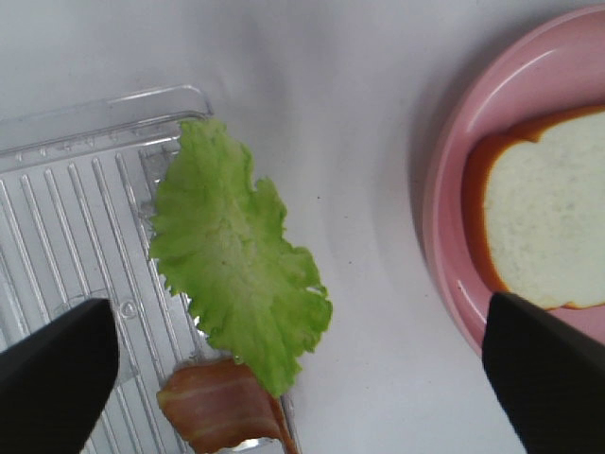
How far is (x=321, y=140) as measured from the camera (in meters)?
0.243

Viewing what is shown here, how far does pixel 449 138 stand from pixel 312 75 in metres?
0.076

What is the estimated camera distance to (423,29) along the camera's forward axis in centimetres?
24.4

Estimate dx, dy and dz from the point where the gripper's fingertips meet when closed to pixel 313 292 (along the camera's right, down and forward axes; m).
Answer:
(0.004, -0.003, 0.036)

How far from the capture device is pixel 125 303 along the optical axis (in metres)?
0.238

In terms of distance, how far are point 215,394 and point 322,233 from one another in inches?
3.98

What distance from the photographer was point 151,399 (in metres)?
0.246

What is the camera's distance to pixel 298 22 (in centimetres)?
23.5

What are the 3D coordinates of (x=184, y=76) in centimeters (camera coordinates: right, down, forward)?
(-5.7, -6.4, 23.1)

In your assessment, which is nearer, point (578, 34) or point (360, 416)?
point (578, 34)

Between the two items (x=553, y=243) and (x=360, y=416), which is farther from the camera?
(x=360, y=416)

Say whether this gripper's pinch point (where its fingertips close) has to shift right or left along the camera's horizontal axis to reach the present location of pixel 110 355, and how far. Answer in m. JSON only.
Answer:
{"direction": "left", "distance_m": 0.047}

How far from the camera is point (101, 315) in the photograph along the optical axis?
0.364 feet

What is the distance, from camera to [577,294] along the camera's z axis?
246 mm

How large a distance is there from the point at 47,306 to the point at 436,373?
8.28 inches

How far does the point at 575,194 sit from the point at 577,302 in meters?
0.058

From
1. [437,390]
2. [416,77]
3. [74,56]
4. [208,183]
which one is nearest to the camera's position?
[208,183]

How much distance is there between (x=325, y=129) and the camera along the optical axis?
0.243 metres

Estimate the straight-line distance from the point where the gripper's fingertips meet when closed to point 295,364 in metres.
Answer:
0.060

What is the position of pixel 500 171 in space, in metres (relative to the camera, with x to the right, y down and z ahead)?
(0.099, -0.017, 0.232)

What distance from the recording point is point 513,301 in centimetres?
11.1

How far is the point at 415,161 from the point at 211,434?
0.592ft

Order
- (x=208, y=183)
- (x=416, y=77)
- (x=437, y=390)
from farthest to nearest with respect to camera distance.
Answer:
(x=437, y=390) → (x=416, y=77) → (x=208, y=183)

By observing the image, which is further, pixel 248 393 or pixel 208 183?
pixel 248 393

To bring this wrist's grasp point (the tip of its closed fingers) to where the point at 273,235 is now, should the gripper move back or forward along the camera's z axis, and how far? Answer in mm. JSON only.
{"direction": "forward", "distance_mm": 42}

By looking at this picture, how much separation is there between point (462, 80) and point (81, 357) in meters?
0.223

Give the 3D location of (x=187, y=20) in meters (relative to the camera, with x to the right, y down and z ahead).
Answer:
(-0.055, -0.090, 0.228)
